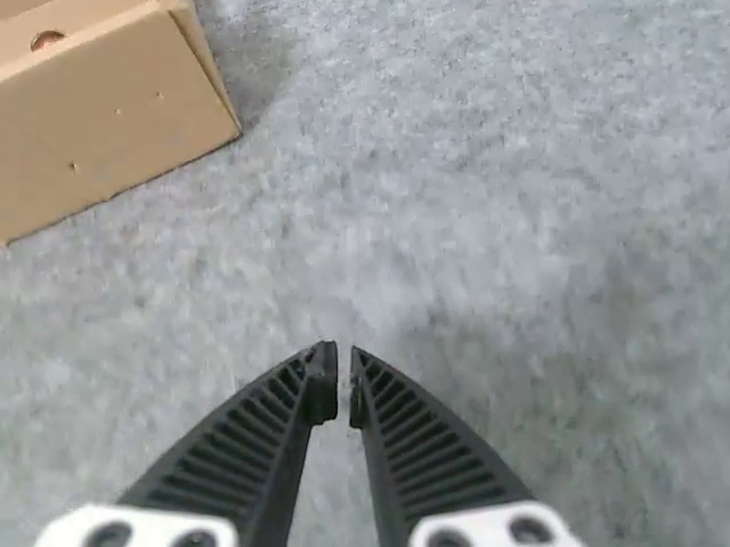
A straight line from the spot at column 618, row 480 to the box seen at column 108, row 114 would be 0.218 m long.
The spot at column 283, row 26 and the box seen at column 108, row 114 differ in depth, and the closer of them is the box seen at column 108, row 114.
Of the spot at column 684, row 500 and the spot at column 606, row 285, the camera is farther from the spot at column 606, row 285.
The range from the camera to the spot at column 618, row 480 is 0.150 m.
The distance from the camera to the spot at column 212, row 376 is 0.185 m.
